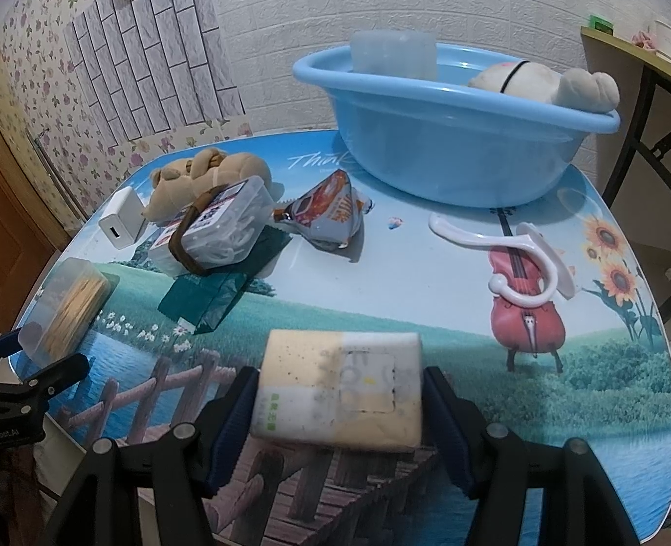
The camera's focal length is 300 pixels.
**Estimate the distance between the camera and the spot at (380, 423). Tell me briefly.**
9.2 cm or so.

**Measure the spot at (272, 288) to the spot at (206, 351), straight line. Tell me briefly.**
Roughly 5.0 cm in a straight line.

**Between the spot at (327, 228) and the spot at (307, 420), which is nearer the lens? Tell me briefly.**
The spot at (307, 420) is closer to the camera.

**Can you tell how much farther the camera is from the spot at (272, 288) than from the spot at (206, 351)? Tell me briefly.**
The gap is 2.2 cm.

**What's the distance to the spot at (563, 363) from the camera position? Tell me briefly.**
Looks like 11.2 cm.

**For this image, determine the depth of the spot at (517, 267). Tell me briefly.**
Approximately 15.4 cm.

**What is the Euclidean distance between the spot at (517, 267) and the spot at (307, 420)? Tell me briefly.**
Around 14.3 cm, point to point.

